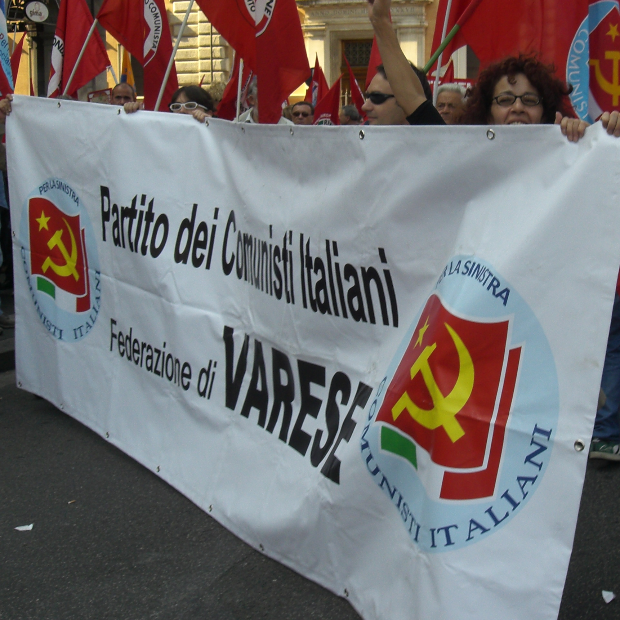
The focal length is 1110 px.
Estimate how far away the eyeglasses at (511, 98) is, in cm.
313.0
